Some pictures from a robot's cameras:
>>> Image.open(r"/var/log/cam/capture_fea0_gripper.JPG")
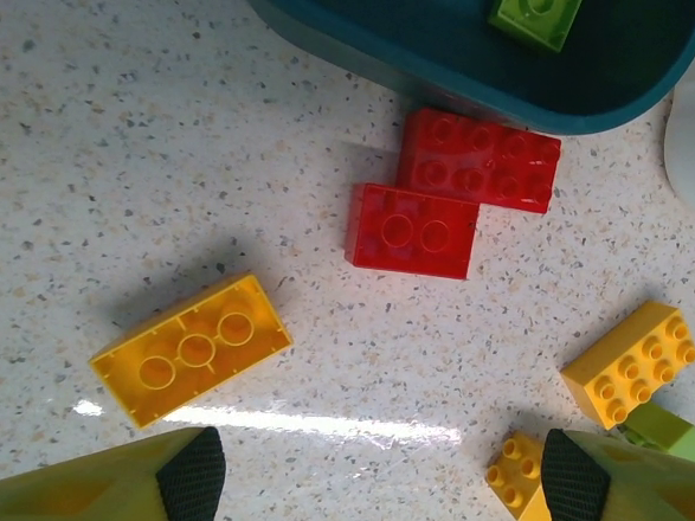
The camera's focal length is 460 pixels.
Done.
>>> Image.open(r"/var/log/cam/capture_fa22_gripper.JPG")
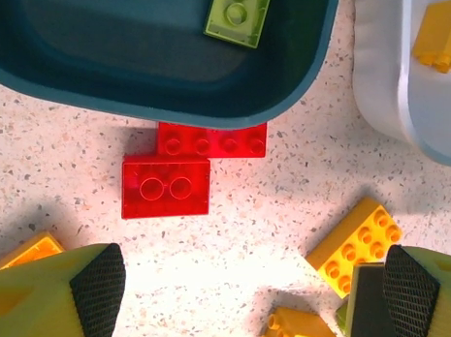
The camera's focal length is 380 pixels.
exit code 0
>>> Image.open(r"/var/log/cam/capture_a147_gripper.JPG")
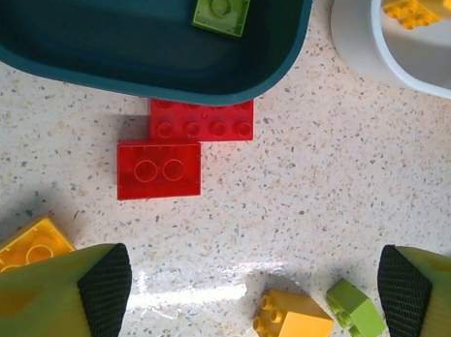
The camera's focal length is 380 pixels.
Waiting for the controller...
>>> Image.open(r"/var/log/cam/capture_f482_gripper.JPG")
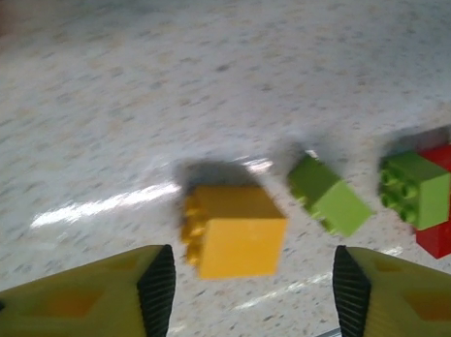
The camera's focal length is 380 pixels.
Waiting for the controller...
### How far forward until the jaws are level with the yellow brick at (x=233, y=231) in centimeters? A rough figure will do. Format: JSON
{"value_cm": 6}

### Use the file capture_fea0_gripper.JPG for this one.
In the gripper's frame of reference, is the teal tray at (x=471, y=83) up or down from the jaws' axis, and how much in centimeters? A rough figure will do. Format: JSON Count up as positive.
{"up_cm": 6}

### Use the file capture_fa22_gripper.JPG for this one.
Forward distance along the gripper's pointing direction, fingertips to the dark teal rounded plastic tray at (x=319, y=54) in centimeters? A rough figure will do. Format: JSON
{"value_cm": 11}

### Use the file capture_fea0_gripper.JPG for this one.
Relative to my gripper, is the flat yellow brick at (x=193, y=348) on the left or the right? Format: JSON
{"value": "left"}

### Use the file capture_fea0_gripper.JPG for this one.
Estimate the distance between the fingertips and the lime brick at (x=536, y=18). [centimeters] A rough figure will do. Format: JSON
{"value_cm": 18}

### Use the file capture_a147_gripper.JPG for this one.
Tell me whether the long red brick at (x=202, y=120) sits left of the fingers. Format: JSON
{"value": true}

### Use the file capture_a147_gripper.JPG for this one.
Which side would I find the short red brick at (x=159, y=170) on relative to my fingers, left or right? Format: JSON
{"value": "left"}

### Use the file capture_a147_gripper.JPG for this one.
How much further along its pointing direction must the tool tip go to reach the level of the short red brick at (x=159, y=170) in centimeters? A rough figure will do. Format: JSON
{"value_cm": 11}

